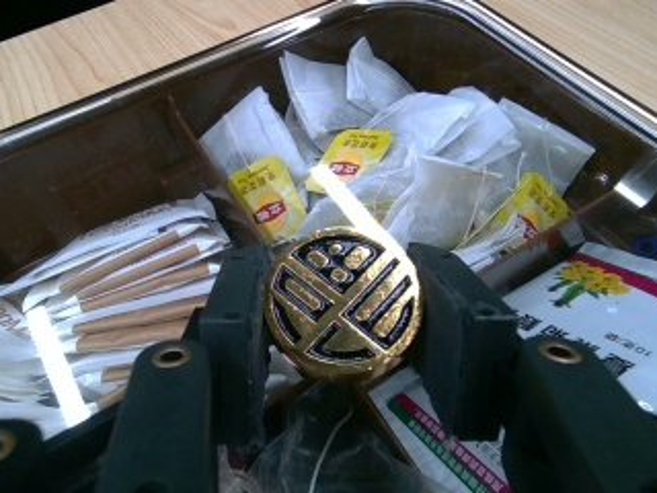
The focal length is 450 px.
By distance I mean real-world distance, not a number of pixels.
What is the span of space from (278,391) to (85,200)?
0.125 meters

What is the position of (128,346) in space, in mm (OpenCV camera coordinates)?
(-59, 30, 128)

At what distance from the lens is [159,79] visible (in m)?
0.170

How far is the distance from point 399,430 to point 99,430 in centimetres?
10.0

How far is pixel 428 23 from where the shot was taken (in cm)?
19.8

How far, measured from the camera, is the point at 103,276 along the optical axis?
148 millimetres

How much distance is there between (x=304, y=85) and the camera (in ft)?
0.614

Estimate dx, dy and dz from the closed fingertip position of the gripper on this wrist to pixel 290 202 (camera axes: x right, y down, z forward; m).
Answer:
(-0.016, -0.023, 0.057)

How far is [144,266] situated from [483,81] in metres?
0.156

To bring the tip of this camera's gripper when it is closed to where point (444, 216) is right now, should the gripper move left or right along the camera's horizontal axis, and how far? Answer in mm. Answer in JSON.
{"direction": "right", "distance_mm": 38}

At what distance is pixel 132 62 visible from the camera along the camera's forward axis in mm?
279

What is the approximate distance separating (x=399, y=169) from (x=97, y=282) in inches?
4.27

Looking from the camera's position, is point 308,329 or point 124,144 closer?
point 308,329

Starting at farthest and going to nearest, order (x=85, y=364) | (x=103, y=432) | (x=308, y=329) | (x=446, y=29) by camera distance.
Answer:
(x=446, y=29), (x=85, y=364), (x=308, y=329), (x=103, y=432)

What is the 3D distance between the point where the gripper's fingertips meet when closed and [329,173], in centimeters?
6.7

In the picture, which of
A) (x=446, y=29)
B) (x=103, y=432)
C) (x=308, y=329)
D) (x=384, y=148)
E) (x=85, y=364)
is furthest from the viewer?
(x=446, y=29)

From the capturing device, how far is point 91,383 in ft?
0.375

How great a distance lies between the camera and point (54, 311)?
13.9 centimetres

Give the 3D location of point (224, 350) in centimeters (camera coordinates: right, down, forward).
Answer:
(-1.7, 1.7, 7.1)

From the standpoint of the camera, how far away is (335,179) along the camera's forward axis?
166mm

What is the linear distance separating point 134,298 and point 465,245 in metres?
0.108

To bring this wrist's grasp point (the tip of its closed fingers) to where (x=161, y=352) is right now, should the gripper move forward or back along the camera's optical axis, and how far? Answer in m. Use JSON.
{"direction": "back", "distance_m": 0.045}

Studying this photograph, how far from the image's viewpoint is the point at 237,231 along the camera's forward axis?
0.159m

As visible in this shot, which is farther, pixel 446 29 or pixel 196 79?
pixel 446 29

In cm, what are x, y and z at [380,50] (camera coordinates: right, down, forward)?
(2.4, -9.1, 20.9)

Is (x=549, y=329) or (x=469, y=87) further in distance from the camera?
(x=469, y=87)

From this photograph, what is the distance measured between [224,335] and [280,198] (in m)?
0.105
